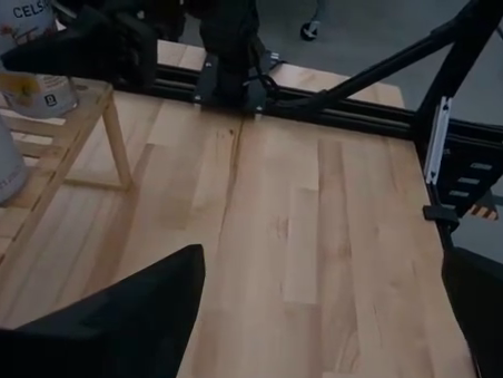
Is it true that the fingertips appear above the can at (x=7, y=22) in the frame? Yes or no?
No.
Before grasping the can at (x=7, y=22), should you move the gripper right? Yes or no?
no
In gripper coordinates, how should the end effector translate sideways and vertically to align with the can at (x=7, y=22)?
Left: 0.226 m, up: 0.091 m.
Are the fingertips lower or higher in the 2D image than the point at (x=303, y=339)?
Higher.
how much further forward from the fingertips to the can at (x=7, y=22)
Roughly 0.193 m.
